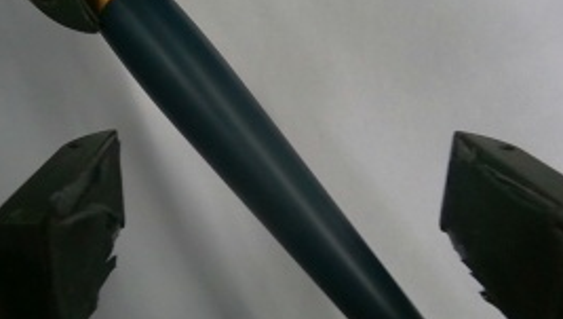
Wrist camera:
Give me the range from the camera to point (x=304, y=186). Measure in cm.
7.8 centimetres
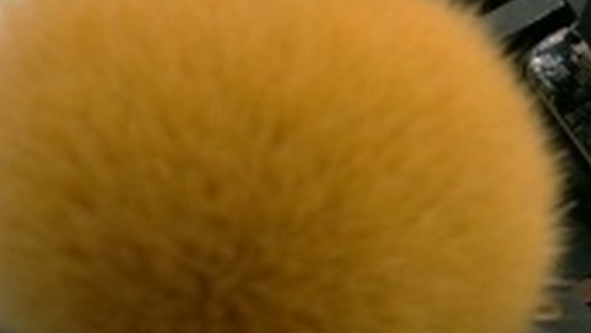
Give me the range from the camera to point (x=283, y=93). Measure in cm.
5.7 centimetres
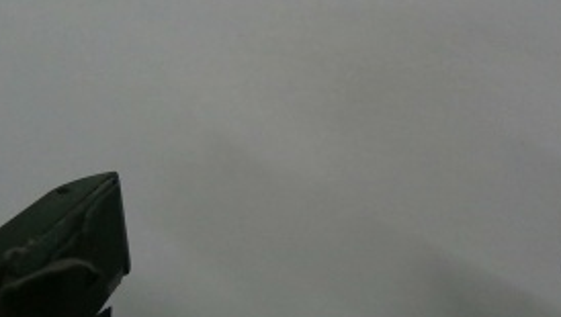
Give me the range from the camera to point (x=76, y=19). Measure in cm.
20.8 centimetres
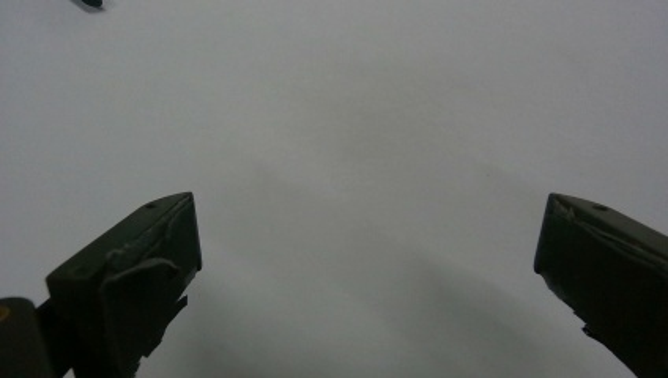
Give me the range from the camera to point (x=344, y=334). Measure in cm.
13.2 centimetres
